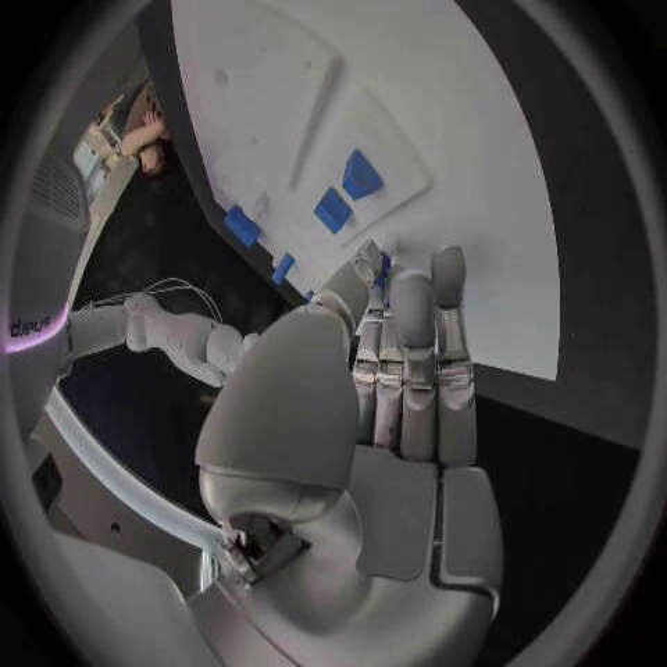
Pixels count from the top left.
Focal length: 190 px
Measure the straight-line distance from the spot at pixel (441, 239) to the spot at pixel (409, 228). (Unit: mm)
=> 22 mm
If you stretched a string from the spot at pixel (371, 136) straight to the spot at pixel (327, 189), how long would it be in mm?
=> 56 mm
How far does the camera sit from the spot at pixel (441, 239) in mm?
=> 100 mm
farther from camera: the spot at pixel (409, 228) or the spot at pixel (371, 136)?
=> the spot at pixel (409, 228)
